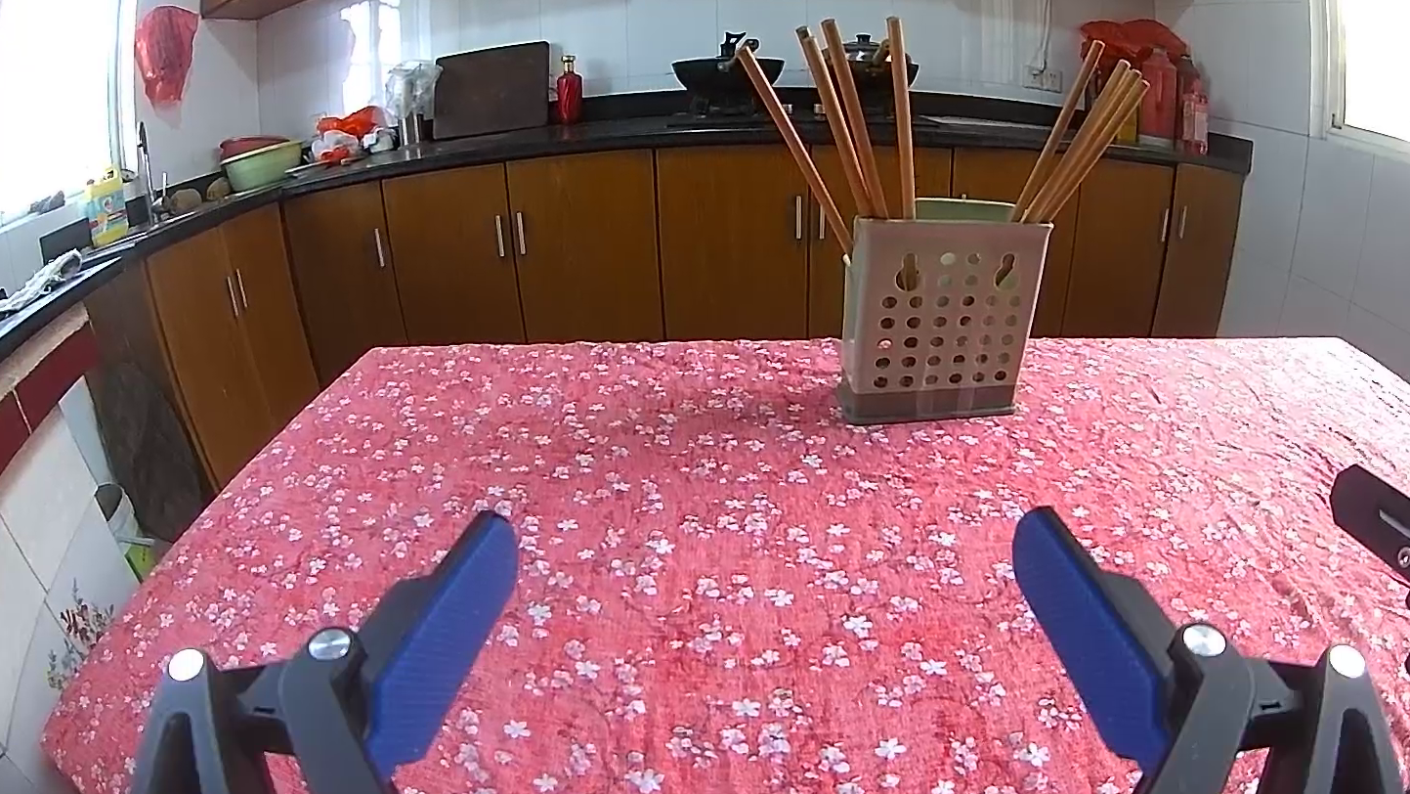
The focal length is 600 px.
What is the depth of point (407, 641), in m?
0.066
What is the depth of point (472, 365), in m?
0.494
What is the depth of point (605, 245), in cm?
147.7
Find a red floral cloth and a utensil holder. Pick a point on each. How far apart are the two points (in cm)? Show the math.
Red floral cloth: at (767, 712), depth ≈ 20.9 cm
Utensil holder: at (941, 288), depth ≈ 37.6 cm
Offset across the image ≈ 21.5 cm
Depth offset = 37.6 - 20.9 = 16.7 cm
Straight-line distance = √(offset across the image² + depth offset²) = √(21.5² + 16.7²) = 27.2 cm
